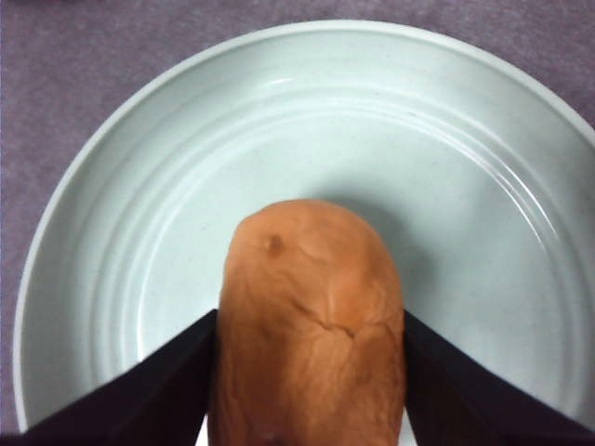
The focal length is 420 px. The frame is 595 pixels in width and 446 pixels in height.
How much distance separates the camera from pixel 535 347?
129 millimetres

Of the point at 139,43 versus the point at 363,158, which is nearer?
the point at 363,158

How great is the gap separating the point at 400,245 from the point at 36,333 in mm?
127

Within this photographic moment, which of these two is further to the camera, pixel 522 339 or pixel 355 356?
pixel 522 339

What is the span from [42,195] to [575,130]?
7.50 inches

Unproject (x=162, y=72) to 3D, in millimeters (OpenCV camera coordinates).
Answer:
(-57, -60, 168)

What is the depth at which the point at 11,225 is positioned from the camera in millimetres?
172

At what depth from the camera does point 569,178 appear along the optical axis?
12.5cm

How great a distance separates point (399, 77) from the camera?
0.448ft

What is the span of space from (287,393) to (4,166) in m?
0.162

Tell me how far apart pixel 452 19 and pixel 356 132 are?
5.7 centimetres

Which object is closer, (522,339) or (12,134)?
(522,339)

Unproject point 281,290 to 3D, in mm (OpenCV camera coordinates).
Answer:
(-5, 15, 92)

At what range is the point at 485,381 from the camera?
0.271ft

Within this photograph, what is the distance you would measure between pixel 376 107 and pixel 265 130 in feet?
0.128

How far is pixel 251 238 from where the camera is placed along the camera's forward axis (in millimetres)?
103

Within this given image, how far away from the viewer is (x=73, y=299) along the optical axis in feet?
0.488

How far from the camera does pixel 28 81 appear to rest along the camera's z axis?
0.584ft

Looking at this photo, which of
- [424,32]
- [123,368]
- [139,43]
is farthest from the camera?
[139,43]

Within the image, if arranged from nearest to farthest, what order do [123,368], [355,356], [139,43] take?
[355,356] < [123,368] < [139,43]

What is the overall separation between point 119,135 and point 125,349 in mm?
76

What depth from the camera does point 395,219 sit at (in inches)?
5.56

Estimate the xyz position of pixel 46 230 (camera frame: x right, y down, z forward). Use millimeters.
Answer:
(-87, 3, 142)
